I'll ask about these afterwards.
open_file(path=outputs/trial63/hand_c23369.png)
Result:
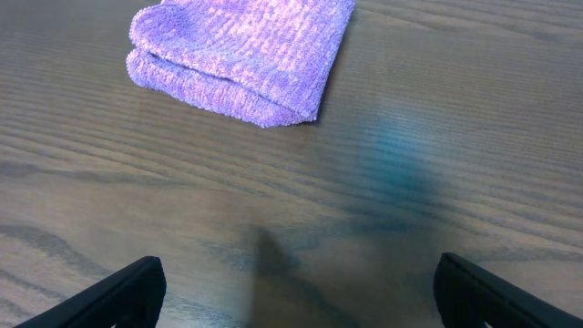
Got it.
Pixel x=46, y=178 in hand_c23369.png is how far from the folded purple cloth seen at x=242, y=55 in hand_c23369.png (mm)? 164 mm.
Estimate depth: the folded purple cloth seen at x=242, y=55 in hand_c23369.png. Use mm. 214 mm.
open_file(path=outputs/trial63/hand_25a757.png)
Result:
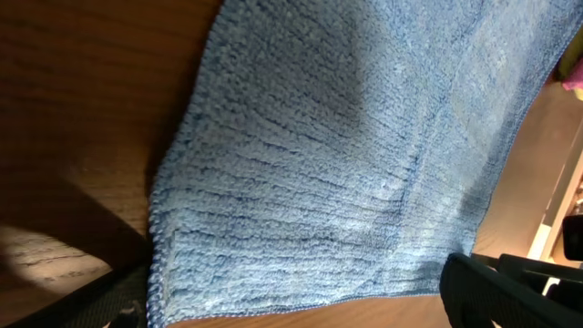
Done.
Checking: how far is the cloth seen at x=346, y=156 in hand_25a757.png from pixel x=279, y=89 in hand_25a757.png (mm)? 53 mm.
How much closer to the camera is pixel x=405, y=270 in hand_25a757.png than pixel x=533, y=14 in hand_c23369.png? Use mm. 34 mm.
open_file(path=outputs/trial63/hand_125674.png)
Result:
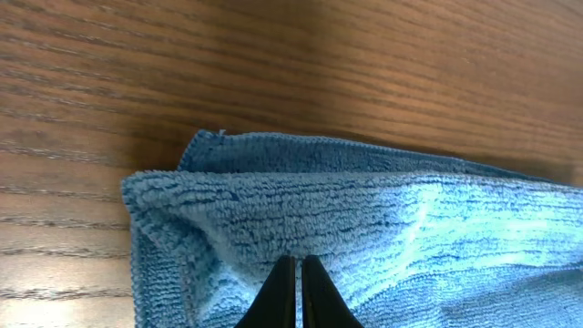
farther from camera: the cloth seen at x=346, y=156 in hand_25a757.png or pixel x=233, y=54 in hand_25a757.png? The cloth seen at x=346, y=156 in hand_25a757.png.
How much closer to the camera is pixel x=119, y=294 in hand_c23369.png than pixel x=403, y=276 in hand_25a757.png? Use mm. 147 mm.
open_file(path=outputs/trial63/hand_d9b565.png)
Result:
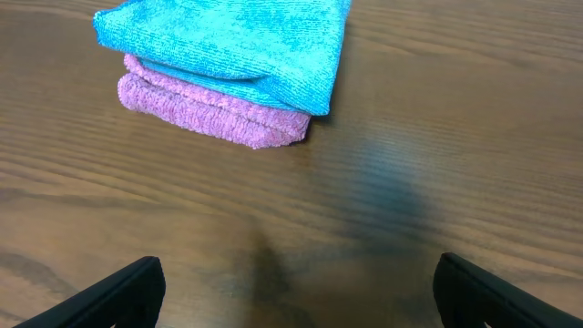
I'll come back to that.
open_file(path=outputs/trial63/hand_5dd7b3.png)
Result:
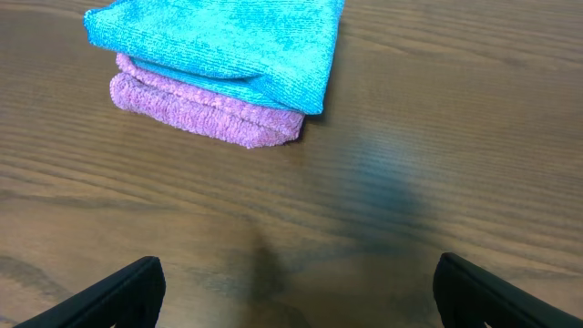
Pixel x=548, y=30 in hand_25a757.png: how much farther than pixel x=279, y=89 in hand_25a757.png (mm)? 171 mm.
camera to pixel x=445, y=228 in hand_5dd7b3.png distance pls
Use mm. 188 mm.
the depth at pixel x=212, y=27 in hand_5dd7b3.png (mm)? 196 mm.
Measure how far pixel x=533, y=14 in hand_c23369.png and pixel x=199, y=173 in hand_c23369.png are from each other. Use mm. 316 mm.
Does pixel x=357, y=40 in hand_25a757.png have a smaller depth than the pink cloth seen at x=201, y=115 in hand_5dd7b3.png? Yes.
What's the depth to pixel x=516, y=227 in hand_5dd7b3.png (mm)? 187 mm.
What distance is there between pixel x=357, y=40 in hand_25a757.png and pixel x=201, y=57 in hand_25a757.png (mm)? 69 mm.
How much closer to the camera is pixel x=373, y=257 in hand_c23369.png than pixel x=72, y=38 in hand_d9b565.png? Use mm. 121 mm.
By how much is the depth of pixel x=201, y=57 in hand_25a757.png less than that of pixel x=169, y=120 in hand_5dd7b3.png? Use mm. 132 mm.
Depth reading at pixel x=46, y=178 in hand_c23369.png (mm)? 207 mm.
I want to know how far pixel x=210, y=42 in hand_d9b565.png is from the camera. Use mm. 181 mm.
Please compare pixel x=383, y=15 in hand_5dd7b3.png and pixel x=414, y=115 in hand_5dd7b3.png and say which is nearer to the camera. Pixel x=414, y=115 in hand_5dd7b3.png.
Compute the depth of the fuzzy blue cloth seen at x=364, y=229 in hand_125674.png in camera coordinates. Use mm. 118 mm.
